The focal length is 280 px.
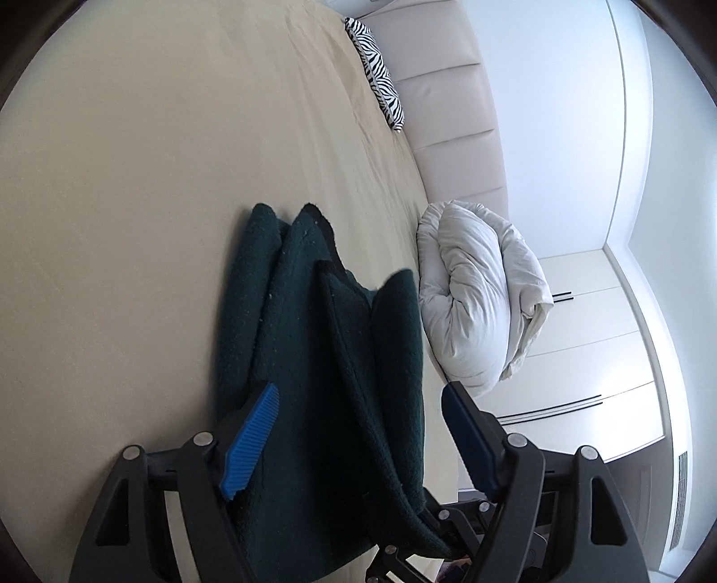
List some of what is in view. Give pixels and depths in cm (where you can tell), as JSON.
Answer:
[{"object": "padded headboard", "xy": [453, 134], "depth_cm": 132.8}, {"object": "crumpled white duvet", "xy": [479, 305], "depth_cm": 67.3}, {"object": "zebra-striped pillow", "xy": [381, 84], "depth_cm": 87.9}, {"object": "beige bed sheet", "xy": [133, 202], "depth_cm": 7.9}, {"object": "dark teal knit garment", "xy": [309, 341]}]

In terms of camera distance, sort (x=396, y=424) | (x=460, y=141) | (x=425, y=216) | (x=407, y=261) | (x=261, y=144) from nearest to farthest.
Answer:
(x=396, y=424) → (x=261, y=144) → (x=407, y=261) → (x=425, y=216) → (x=460, y=141)

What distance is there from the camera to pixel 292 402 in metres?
0.13

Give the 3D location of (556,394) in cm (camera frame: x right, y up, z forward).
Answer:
(154.8, -65.8, 167.5)

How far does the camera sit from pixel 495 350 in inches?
28.63

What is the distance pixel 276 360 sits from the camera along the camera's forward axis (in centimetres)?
13.4

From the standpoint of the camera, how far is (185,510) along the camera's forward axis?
0.140 feet

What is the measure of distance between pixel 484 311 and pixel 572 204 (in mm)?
2050

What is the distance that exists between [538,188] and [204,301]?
2.37 metres

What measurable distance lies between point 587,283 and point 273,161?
2.86m

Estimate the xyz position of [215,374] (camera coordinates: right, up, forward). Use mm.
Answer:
(-67, -30, 114)

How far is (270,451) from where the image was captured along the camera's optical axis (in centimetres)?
11.2

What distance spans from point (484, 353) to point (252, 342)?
2.348ft

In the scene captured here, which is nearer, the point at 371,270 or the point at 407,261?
the point at 371,270

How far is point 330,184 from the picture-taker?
0.28m

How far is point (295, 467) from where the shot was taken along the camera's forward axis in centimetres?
12.1

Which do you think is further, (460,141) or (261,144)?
(460,141)

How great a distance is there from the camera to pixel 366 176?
17.36 inches
